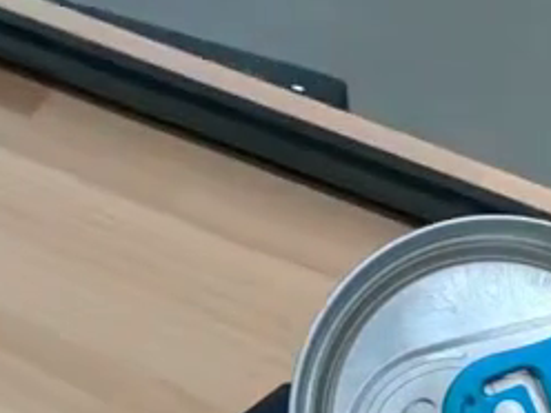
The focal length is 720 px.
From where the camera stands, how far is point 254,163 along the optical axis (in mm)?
323

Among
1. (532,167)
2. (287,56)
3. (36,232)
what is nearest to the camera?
(36,232)

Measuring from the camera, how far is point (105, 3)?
1531mm

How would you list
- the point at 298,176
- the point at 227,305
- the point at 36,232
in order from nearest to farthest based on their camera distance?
1. the point at 227,305
2. the point at 36,232
3. the point at 298,176

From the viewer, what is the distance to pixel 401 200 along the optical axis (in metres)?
0.294

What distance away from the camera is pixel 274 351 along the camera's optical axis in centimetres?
24.1

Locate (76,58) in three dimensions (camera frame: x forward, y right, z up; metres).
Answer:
(0.342, -0.082, 0.062)

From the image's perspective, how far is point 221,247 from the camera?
261 mm

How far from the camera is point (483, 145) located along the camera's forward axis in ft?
4.224

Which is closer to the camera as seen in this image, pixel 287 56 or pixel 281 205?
pixel 281 205

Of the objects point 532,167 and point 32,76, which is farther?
point 532,167

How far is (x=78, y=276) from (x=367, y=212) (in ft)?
0.377

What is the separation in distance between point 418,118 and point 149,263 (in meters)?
1.126

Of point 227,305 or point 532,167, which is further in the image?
point 532,167

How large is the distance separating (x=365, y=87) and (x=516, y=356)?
131.9 cm

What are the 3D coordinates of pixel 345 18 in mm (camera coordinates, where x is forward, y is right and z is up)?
(1450, 143, 364)

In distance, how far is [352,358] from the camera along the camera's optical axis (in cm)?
8.8

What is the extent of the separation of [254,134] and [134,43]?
0.077 meters

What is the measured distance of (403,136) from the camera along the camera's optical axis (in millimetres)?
316

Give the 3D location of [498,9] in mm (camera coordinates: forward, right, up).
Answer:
(1425, 446, 395)

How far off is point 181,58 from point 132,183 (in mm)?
63

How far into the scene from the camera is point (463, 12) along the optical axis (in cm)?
143.1

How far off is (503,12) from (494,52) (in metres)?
0.102
